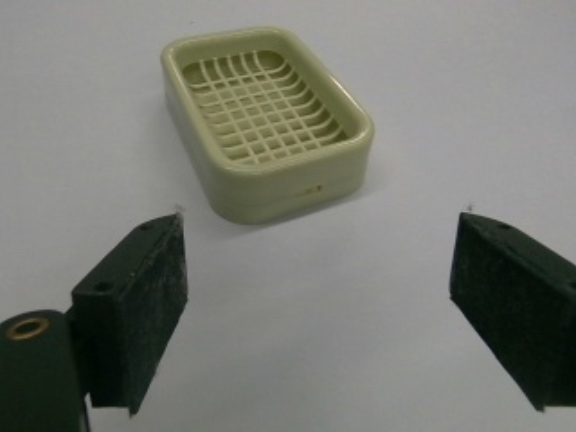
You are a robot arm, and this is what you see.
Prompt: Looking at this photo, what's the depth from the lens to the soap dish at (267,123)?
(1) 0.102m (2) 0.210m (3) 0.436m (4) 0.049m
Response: 2

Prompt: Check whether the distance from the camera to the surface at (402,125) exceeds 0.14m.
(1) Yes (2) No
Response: 1

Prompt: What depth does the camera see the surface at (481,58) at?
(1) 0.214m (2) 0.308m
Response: 2

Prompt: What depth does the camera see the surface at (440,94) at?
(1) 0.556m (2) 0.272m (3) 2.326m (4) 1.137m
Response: 2

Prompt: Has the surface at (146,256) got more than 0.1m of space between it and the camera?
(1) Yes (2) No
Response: 2

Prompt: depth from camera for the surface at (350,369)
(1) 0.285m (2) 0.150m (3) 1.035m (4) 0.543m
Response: 2

